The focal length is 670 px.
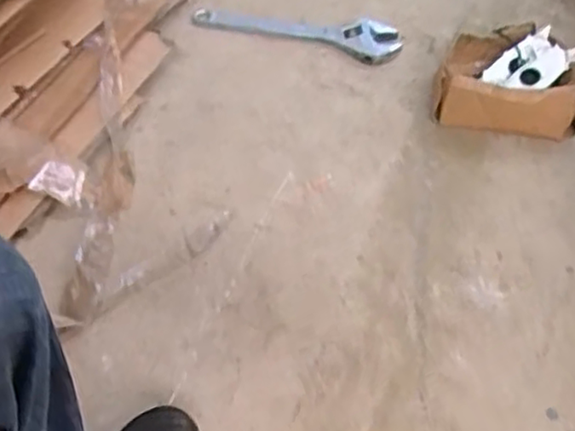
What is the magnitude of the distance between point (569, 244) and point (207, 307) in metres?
0.476

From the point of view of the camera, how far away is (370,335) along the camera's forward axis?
0.797 meters

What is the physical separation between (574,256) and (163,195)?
55.2cm

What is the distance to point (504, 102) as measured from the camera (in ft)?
3.070

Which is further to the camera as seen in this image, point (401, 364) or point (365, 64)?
point (365, 64)

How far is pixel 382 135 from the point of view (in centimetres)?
101.4

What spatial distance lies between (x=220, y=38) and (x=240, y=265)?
487 mm

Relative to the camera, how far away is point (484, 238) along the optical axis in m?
0.883

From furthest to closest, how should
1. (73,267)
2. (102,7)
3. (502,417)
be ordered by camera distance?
(102,7), (73,267), (502,417)

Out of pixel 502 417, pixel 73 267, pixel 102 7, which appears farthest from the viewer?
pixel 102 7

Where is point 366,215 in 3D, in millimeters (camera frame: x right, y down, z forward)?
(103, -1, 878)

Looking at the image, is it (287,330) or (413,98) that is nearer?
(287,330)

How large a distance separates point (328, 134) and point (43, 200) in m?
0.414

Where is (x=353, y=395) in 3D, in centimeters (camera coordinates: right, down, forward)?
(7.4, 20.0, 74.9)

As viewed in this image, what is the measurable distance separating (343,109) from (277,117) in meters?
0.103

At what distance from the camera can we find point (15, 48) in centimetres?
93.0

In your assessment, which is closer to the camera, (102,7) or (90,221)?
(90,221)

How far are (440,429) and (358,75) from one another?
1.859 feet

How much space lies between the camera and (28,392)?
356 millimetres

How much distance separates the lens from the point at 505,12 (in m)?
1.146

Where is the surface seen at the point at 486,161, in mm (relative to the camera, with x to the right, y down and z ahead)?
(284, -77, 963)

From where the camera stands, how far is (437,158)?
97.2cm

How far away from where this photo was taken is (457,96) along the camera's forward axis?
953mm
